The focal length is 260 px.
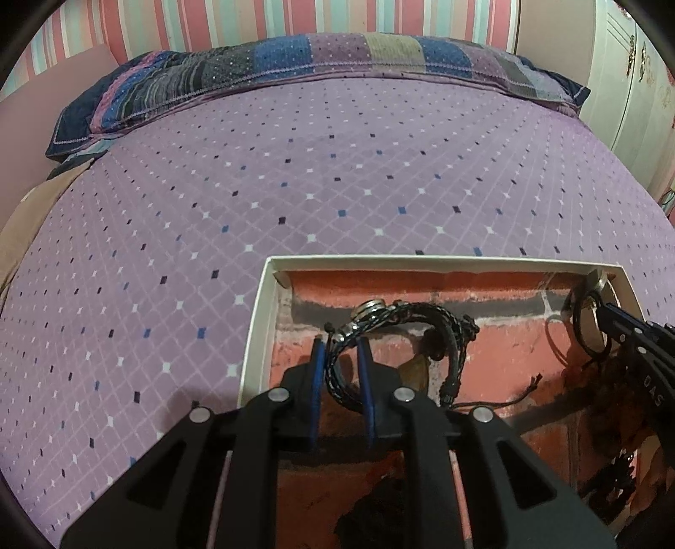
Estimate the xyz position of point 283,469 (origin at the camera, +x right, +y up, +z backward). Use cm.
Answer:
(-2.9, -10.4, -11.0)

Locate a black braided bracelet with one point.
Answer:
[452, 334]

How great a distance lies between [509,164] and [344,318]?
31.9 centimetres

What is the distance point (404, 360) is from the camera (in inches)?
5.69

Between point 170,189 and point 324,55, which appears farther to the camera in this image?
point 324,55

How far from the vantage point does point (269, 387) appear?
138 millimetres

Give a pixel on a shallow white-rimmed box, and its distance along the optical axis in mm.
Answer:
[257, 321], 131 mm

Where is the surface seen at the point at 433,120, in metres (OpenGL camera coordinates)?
(0.160, 0.263, -0.358)

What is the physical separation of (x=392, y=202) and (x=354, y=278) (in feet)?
0.340

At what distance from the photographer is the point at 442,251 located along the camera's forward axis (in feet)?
0.636

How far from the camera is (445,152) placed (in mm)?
286

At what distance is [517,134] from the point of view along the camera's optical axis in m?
0.358

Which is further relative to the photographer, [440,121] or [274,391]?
[440,121]

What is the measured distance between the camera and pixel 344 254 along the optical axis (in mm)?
195

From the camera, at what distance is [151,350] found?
153 mm

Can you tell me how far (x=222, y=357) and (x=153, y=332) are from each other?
0.070 metres

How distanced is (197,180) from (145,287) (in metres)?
0.161

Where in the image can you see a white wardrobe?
(633, 76)

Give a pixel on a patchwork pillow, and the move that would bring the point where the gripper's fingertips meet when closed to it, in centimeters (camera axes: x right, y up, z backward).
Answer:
(295, 63), offset (-11.5, 62.1, -40.0)

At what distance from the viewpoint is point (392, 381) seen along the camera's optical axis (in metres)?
0.087

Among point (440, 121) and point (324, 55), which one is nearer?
point (440, 121)
